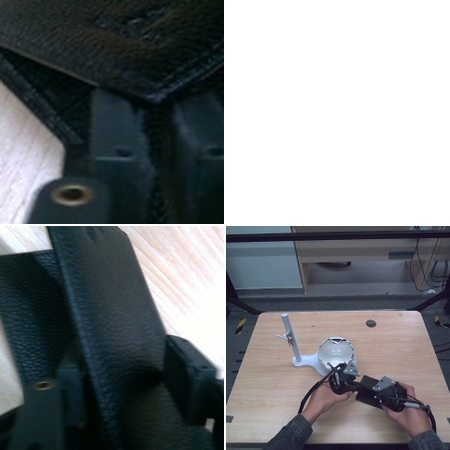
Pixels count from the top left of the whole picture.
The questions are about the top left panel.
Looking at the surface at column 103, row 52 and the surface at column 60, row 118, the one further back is the surface at column 60, row 118.
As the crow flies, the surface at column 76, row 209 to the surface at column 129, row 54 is 4.4cm.
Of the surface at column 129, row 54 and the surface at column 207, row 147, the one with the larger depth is the surface at column 129, row 54.
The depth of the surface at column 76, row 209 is 6.9cm.
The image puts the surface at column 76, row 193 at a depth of 7.3cm.
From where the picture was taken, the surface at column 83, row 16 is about 12.6cm away.
